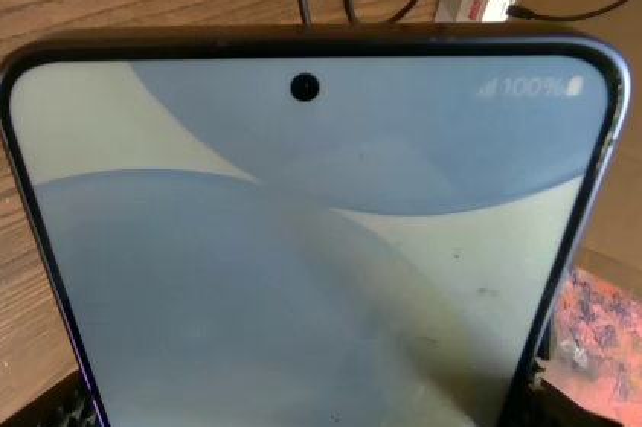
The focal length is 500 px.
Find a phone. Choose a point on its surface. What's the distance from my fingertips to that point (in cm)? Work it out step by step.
Where the fingertips would meet: pixel (277, 397), depth ≈ 9.5 cm
Phone: pixel (308, 191), depth ≈ 6.3 cm
Ahead = object depth - fingertip depth = 6.3 - 9.5 = -3.2 cm
Right of the fingertips ≈ 0.4 cm
Down from the fingertips ≈ -3.8 cm
Distance = √(ahead² + right² + down²) = √((-3.2)² + 0.4² + (-3.8)²) = 5.0 cm
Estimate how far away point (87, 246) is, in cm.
6.8
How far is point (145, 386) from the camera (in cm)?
8.1
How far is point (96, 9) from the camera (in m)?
0.190
